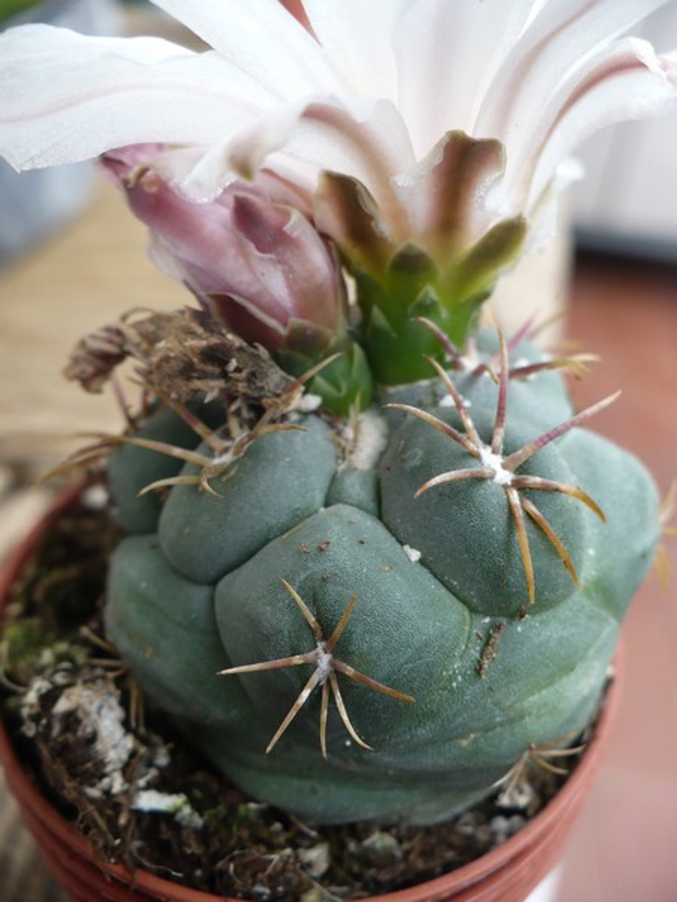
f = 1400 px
the pink flower bud at (241, 253) distance to camera - 0.127 m
the spot at (485, 623) depth (from camera) - 0.124 m
the spot at (456, 292) depth from viewpoint - 0.133 m
the blue-green cactus skin at (396, 608) camera depth - 0.119 m
depth to the dried plant debris at (176, 357) - 0.126 m
the spot at (321, 596) observed depth - 0.120 m
